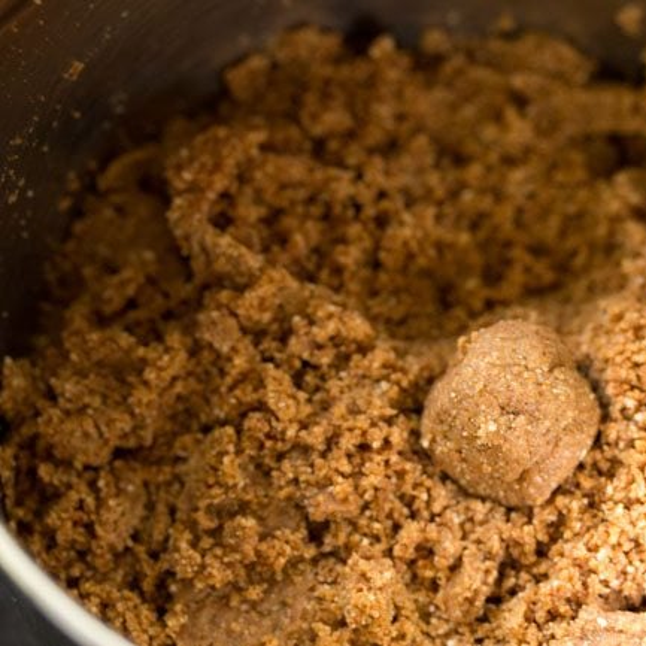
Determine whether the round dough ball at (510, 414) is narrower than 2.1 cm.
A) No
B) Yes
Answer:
A)
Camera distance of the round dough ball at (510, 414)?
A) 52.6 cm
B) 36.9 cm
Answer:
B)
